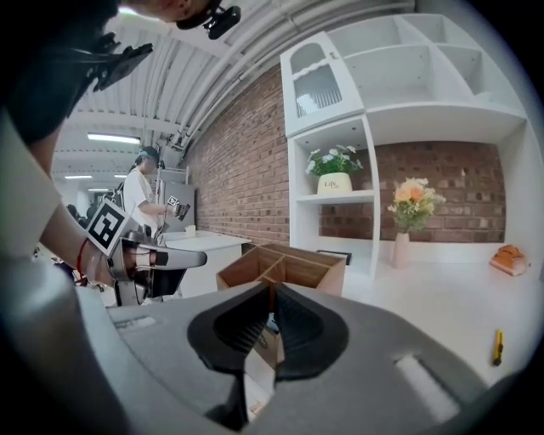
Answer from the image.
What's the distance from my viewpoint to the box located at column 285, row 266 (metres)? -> About 0.231 metres.
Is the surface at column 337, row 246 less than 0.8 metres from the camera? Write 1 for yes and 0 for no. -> 1
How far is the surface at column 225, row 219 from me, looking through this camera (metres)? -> The depth is 1.397 metres.
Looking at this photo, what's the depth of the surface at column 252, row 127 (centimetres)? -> It's roughly 107.9 centimetres from the lens.
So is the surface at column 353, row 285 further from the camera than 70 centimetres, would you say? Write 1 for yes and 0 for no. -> 0
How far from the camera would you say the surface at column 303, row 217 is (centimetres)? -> It's 50.6 centimetres away.
